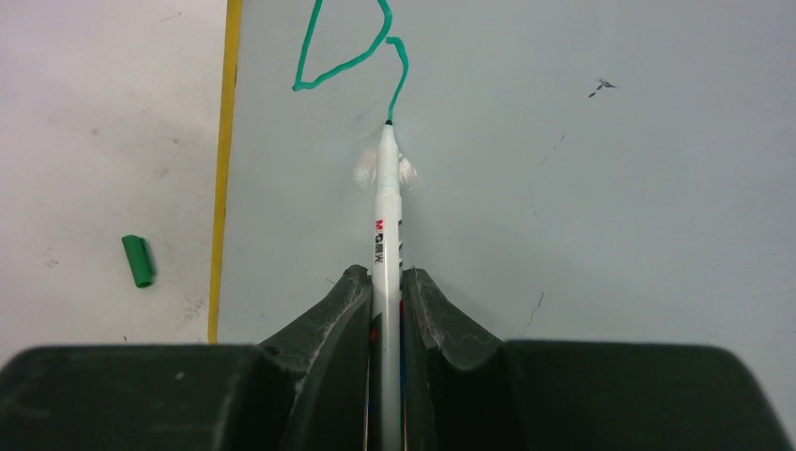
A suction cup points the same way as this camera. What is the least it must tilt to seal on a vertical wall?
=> 66°
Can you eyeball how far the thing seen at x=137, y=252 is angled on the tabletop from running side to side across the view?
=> 62°
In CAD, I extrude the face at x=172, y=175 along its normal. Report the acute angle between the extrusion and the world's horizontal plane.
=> 90°
